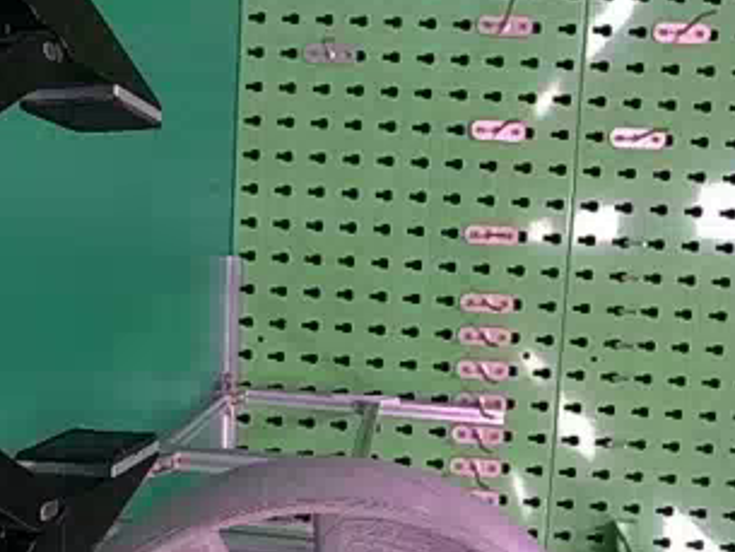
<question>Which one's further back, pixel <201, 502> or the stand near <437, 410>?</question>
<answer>The stand near <437, 410>.</answer>
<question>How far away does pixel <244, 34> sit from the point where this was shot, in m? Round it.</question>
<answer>0.79 m.</answer>
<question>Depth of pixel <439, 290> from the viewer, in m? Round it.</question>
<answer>0.79 m.</answer>
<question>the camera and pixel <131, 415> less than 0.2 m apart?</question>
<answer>Nope.</answer>
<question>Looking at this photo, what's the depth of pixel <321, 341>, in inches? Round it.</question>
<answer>32 in.</answer>
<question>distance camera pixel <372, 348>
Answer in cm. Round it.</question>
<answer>81 cm.</answer>
